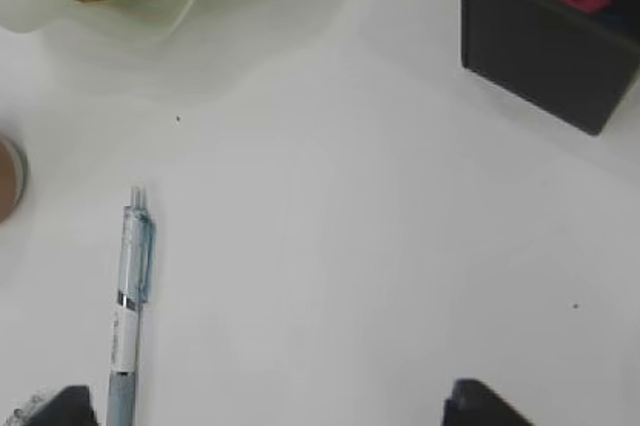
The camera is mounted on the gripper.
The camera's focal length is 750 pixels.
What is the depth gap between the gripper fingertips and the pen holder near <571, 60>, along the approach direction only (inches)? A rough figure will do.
Approx. 7 inches
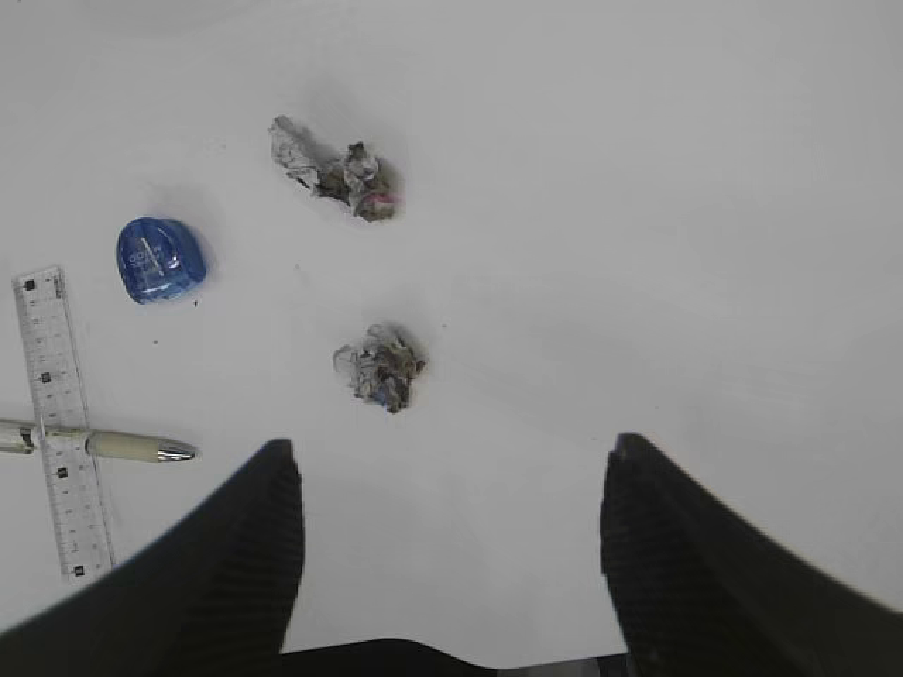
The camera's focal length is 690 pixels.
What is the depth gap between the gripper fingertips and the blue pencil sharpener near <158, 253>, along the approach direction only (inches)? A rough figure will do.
Approx. 9 inches
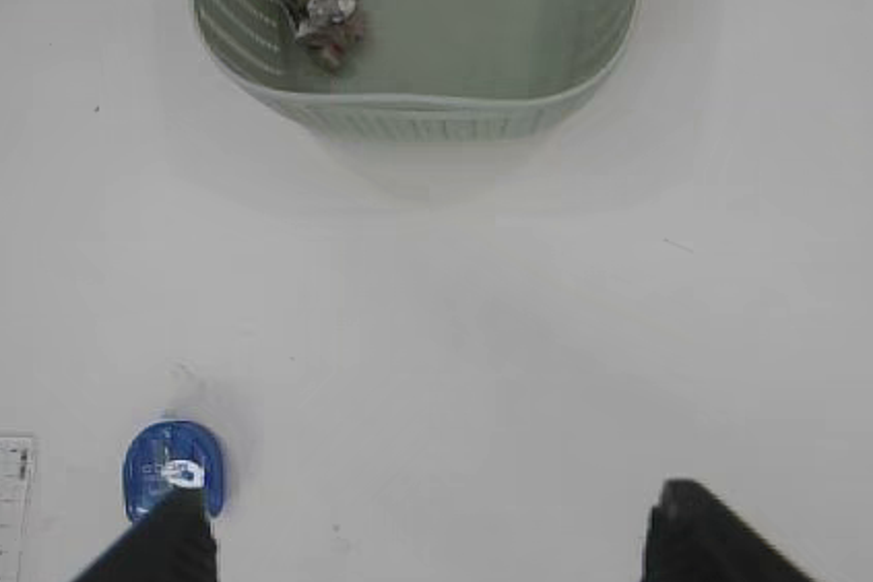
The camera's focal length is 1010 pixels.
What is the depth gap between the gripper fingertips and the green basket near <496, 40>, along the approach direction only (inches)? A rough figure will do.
Approx. 13 inches
